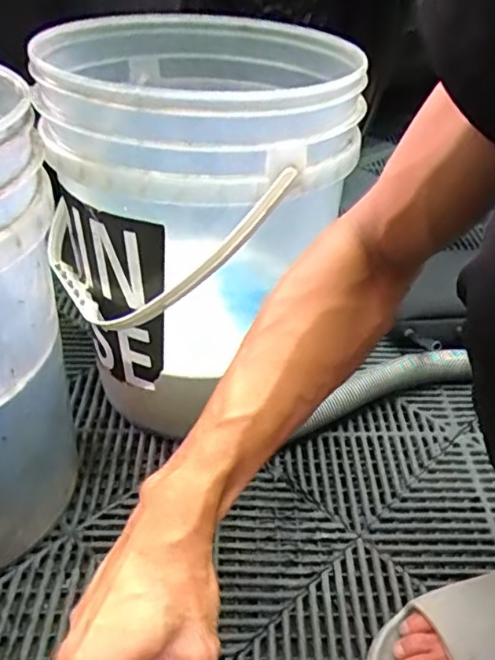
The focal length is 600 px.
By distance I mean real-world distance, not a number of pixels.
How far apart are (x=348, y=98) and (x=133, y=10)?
0.956 ft

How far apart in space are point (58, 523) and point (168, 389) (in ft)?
0.555

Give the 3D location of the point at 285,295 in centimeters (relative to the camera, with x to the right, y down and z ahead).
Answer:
(2.6, -2.3, 40.7)

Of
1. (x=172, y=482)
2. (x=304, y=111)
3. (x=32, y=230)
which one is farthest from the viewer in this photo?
(x=304, y=111)

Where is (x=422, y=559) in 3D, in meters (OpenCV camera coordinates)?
(0.171, 0.224, 0.564)

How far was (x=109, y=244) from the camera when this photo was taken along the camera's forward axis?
542mm

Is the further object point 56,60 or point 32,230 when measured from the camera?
point 56,60

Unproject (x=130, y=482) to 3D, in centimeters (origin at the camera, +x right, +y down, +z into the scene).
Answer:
(-12.3, 16.1, 62.5)

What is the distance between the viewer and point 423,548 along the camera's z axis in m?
0.573

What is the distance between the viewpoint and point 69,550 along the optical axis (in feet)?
1.836

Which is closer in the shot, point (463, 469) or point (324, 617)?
point (324, 617)

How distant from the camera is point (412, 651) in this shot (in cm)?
44.9

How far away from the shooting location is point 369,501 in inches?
24.43

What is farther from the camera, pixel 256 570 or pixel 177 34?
pixel 177 34

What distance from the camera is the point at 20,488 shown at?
19.55 inches

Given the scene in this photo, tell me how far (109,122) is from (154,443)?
34.6cm

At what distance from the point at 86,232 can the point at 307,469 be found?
0.341m

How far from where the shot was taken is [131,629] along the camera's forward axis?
30.7 cm

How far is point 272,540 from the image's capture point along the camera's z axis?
57.3cm

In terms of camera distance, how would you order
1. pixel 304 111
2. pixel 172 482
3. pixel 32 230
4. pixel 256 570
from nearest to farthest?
pixel 172 482, pixel 32 230, pixel 304 111, pixel 256 570

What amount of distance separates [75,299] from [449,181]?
393mm

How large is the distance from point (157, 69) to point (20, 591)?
0.561 m

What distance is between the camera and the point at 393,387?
2.386ft
